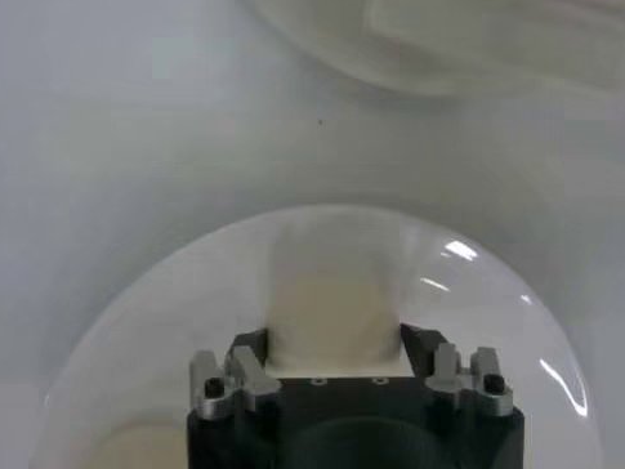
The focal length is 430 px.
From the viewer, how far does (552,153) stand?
0.857 ft

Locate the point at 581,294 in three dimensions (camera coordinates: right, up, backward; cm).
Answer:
(17.0, -3.8, -26.2)

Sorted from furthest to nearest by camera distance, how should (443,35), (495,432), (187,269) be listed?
(443,35)
(187,269)
(495,432)

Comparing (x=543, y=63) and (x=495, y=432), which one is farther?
(x=543, y=63)

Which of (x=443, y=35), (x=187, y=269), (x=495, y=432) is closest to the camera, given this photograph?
(x=495, y=432)

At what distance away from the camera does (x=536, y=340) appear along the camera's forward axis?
241 millimetres

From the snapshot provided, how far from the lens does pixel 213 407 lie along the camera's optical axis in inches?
5.62

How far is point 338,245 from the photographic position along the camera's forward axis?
0.227m

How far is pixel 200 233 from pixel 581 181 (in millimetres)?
236

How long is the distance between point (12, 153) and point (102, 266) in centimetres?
7.6

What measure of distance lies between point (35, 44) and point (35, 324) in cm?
15.0

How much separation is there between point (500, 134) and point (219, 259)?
0.183 metres

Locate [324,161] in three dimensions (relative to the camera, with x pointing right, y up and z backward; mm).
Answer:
(7, 42, -245)

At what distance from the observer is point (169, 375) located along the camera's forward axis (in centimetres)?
22.4

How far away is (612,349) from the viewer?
10.40 inches

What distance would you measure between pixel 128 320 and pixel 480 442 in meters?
0.168

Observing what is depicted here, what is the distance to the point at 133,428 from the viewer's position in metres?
0.223

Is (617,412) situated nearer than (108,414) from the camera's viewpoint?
No

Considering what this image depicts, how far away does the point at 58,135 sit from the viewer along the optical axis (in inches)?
9.05

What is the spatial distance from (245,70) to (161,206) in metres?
0.090

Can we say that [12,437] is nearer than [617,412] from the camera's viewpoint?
Yes

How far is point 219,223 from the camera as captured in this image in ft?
0.781

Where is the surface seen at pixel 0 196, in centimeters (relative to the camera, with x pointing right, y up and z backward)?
(-16.5, 2.0, -22.6)
